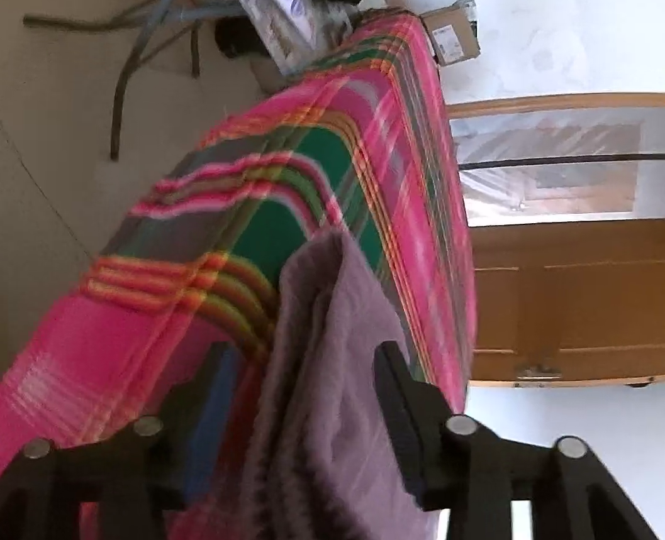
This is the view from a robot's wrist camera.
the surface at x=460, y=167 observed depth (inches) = 76.3
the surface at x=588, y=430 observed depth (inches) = 49.5
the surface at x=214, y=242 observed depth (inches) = 6.5
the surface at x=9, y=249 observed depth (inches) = 21.4
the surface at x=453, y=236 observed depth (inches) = 24.1
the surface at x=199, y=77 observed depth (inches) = 38.5
